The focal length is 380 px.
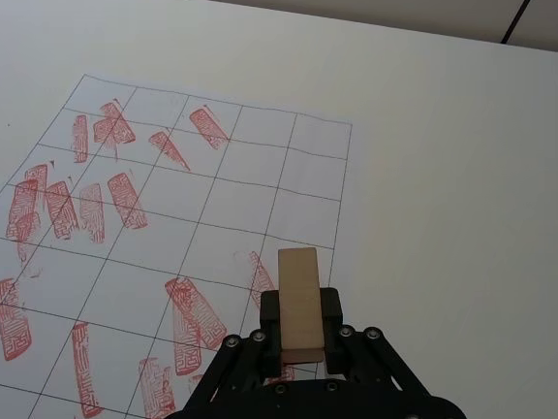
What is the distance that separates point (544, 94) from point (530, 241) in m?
0.126

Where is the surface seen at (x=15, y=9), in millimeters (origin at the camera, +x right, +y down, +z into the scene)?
(-207, -158, 302)

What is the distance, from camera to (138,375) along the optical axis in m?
0.175

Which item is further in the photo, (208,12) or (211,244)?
(208,12)

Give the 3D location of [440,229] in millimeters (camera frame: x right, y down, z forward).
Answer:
(93, 11, 216)

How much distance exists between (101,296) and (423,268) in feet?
0.553

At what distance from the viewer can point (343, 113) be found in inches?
10.09

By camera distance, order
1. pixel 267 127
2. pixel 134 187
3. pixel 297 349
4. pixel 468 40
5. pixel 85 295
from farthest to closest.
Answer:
pixel 468 40 → pixel 267 127 → pixel 134 187 → pixel 85 295 → pixel 297 349

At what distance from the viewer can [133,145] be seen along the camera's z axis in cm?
23.9

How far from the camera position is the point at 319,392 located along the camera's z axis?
0.367 feet

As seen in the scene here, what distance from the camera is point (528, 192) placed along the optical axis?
0.229 metres

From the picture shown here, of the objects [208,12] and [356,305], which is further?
[208,12]

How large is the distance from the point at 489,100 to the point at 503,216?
9.5 centimetres

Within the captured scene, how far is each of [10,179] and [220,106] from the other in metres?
0.133

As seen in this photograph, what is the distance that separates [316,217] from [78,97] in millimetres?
180

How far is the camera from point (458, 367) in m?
0.181

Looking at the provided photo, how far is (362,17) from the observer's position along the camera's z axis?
32.4cm

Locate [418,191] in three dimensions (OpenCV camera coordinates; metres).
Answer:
(0.085, -0.011, 0.228)

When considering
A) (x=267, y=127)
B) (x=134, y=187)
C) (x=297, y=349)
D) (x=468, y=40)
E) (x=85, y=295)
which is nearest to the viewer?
(x=297, y=349)

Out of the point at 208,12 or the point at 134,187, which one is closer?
the point at 134,187

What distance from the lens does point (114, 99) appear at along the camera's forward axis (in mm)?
258

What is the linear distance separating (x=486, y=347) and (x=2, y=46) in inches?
14.56

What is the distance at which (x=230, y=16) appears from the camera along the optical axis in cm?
30.5
